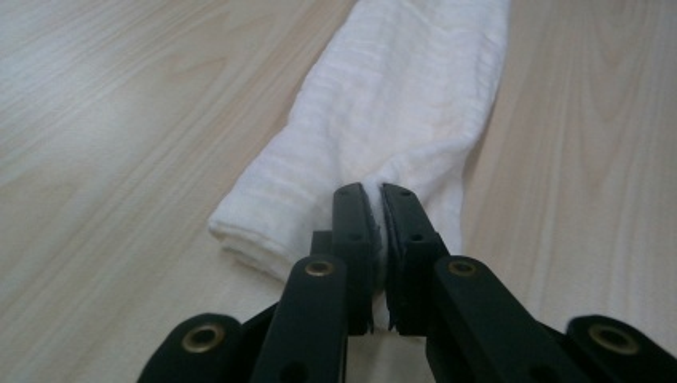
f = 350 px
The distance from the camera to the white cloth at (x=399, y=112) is 0.146 meters.
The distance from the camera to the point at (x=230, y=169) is 0.133 meters.
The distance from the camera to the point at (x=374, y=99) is 0.145 meters.
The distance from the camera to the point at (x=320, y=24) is 0.181 meters.
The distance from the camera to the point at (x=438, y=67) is 0.169 meters.
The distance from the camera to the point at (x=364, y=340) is 0.099 meters.
